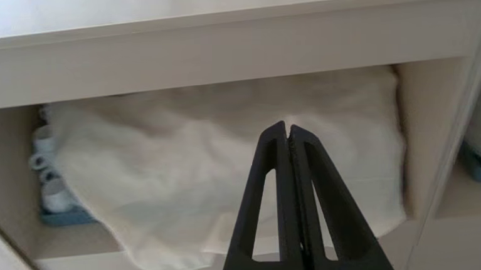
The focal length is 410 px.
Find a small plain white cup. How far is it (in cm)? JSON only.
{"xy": [58, 198], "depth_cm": 85.9}
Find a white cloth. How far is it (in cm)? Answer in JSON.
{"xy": [155, 148], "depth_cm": 79.6}
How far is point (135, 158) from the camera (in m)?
0.805
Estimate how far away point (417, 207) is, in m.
0.810
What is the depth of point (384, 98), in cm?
80.3
